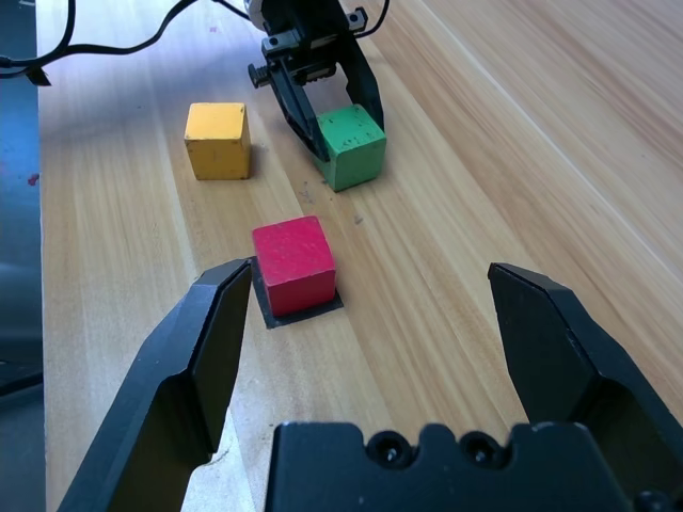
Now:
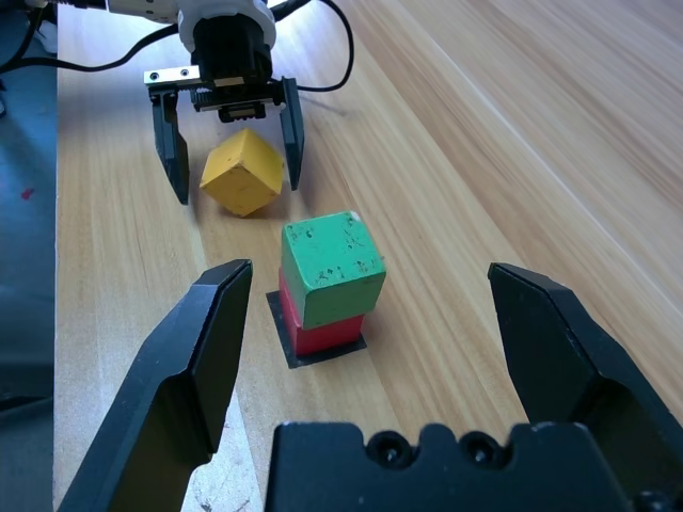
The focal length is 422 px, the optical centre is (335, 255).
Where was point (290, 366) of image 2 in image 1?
[268, 326]
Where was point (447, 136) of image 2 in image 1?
[430, 96]
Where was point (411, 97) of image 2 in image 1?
[394, 58]
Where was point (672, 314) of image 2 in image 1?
[655, 265]
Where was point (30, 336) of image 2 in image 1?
[32, 312]
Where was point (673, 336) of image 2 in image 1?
[654, 287]
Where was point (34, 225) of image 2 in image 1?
hidden
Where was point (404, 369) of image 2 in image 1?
[381, 326]
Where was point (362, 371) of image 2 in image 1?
[338, 330]
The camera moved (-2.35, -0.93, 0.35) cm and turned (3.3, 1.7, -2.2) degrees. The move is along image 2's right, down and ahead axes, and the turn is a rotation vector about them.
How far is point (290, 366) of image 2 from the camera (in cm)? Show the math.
Match in image 1: (268, 326)
Lens distortion: small
Corrected for the turn = (268, 326) rotated by (-3.3, -1.7, 2.2) degrees = (251, 349)
Disparity in x = 251 - 290 = -39 px
Pixels from centre = 251 - 335 = -84 px
Depth = (focal length * move right - pixels from centre * move ahead) / disparity = (422 * (-2.35) - (-84) * 0.35) / (-39) = (-991.7 - (-29.4)) / (-39) = -962.3 / (-39) = 24.7 cm
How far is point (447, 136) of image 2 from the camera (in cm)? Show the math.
Match in image 1: (430, 96)
Lens distortion: small
Corrected for the turn = (430, 96) rotated by (-3.3, -1.7, 2.2) degrees = (421, 127)
Disparity in x = 421 - 447 = -26 px
Pixels from centre = 421 - 335 = 86 px
Depth = (focal length * move right - pixels from centre * move ahead) / disparity = (422 * (-2.35) - 86 * 0.35) / (-26) = (-991.7 - 30.1) / (-26) = -1021.8 / (-26) = 39.3 cm
